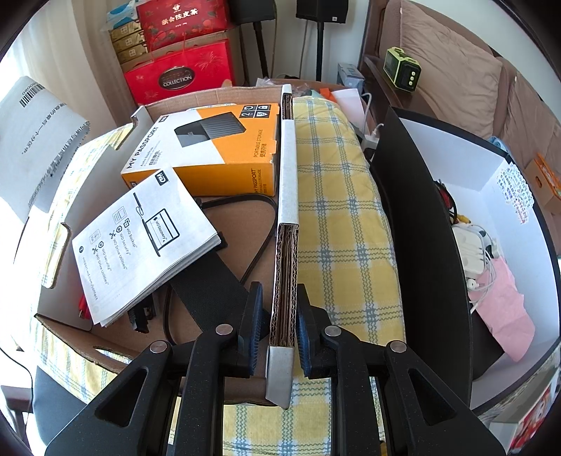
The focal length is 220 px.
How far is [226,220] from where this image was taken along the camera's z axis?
0.172 meters

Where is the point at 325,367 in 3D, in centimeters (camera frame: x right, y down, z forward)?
(1.8, 4.8, 6.5)

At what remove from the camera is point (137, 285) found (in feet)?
0.345

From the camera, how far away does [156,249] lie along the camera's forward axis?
0.113 metres

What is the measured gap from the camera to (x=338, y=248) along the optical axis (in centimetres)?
16.0

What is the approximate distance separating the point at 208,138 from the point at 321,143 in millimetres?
121

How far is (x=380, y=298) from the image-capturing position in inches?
5.43

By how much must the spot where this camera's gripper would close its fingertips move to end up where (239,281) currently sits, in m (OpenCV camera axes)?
(-0.025, -0.006, 0.007)

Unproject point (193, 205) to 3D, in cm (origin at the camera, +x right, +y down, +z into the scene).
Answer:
(-5.3, -1.8, 13.3)

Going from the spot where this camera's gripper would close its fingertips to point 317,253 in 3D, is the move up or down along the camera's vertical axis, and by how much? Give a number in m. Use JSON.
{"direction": "up", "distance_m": 0.021}

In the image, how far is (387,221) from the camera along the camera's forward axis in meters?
0.177

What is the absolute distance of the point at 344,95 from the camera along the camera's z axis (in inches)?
22.56

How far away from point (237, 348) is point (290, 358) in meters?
0.020

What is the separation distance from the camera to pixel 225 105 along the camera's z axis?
19.9 centimetres

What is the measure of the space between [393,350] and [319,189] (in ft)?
0.491

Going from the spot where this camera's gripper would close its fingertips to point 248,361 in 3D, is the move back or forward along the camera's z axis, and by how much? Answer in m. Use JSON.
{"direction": "back", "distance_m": 0.062}

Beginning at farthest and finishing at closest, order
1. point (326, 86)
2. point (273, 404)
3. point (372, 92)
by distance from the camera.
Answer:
point (326, 86)
point (372, 92)
point (273, 404)

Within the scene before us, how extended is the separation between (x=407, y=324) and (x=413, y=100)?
0.472 meters

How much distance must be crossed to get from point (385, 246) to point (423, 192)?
64mm

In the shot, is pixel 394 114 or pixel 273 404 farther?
pixel 394 114

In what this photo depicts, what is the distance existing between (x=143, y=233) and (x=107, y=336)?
10.3cm

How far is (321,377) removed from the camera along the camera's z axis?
0.066m

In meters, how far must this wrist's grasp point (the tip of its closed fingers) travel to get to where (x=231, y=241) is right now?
0.056

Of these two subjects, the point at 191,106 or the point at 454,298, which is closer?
the point at 454,298

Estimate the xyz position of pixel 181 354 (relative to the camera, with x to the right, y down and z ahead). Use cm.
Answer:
(-3.6, 4.6, 6.8)

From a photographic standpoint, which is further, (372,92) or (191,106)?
(372,92)

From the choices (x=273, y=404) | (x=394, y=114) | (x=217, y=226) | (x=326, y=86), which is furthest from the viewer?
(x=326, y=86)
